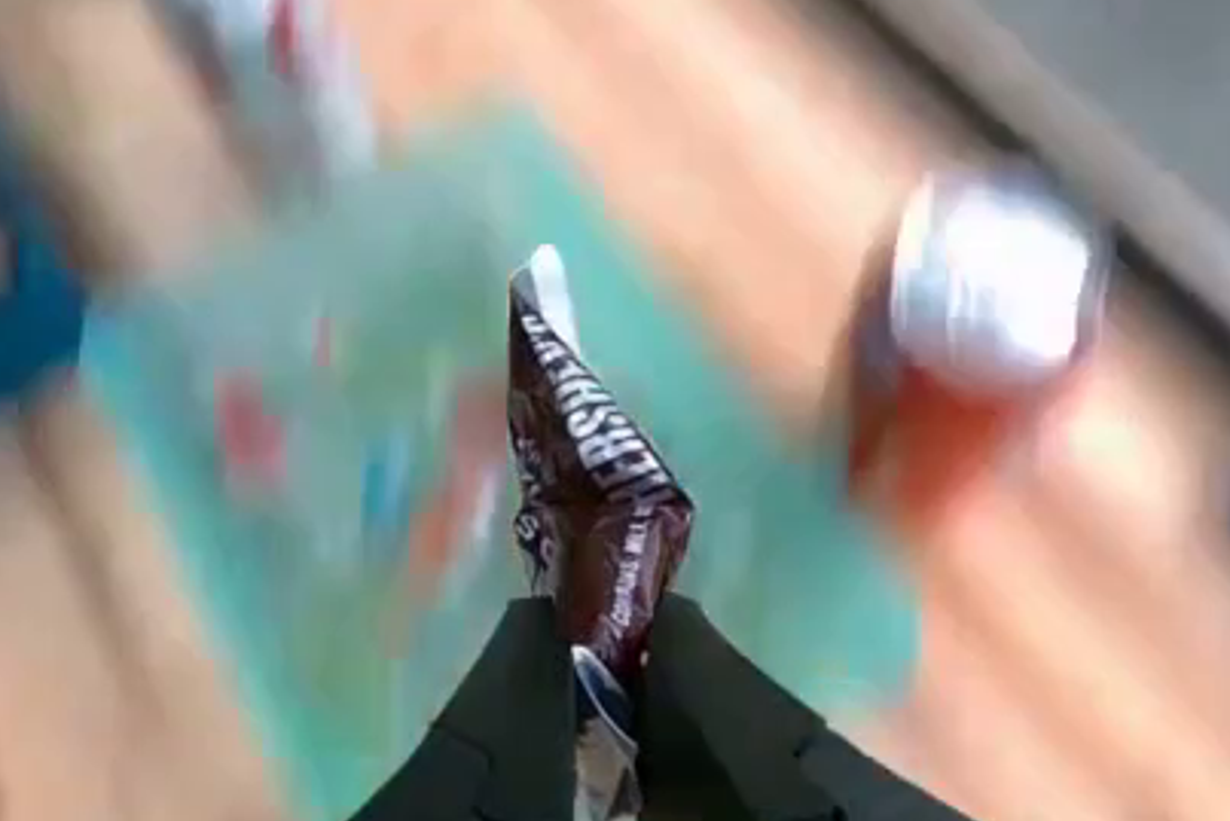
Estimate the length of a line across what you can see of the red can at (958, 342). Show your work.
Actual size ≈ 5.4 cm
Endpoints: (867, 299), (1060, 390)
Size in pixels = √((1060 - 867)² + (390 - 299)²) = 213 px
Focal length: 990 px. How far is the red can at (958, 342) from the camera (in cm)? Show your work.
Depth = focal length × actual size / size in pixels = 990 × 5.4 / 213 = 25.1 cm
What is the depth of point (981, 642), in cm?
34.4
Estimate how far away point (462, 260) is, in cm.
41.6
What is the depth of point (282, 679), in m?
0.363
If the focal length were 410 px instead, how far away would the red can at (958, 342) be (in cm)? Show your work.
Depth = focal length × actual size / size in pixels = 410 × 5.4 / 213 = 10.4 cm
